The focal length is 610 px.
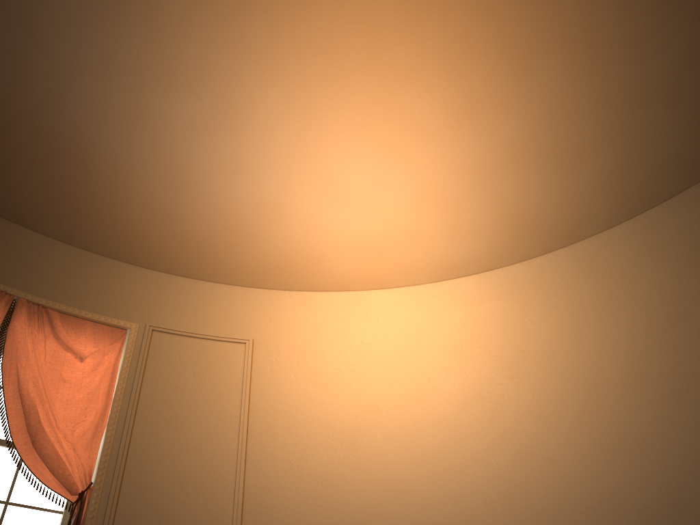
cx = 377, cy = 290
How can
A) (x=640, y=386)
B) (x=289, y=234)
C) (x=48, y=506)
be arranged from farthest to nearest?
1. (x=289, y=234)
2. (x=640, y=386)
3. (x=48, y=506)

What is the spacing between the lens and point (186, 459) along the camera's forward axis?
3.50 meters

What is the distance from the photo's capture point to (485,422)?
12.5ft

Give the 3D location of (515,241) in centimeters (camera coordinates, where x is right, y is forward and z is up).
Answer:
(100, 438, 35)

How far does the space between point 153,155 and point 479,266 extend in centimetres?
238

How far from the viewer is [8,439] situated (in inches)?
124

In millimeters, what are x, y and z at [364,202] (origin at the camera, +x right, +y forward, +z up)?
(-92, 3984, 582)

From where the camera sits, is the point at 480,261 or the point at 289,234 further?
the point at 480,261

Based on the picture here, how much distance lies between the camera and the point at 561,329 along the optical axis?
4075mm

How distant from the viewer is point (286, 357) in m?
4.16

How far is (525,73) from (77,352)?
307 cm

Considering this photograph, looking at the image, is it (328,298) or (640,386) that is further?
(328,298)

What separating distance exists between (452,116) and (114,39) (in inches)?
73.0

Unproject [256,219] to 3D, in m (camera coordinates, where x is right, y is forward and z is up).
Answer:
(-0.80, 4.02, 0.47)

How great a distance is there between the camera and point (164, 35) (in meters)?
3.06

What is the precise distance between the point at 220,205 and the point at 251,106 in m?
0.76

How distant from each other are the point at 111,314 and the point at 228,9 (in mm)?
2040

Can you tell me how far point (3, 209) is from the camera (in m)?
3.79

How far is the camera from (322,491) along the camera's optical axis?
140 inches

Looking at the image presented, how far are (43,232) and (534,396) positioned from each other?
3345 millimetres

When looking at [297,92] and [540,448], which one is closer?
[297,92]

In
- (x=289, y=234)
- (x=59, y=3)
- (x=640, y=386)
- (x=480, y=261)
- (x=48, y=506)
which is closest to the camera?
(x=59, y=3)

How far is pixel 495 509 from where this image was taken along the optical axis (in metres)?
3.46
